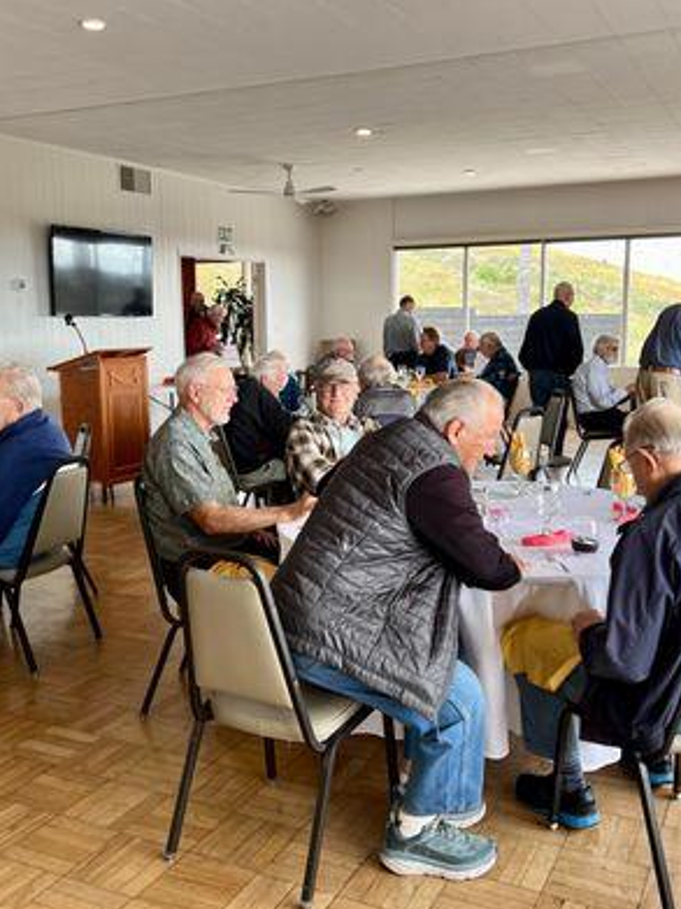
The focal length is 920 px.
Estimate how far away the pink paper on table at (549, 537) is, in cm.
256.1
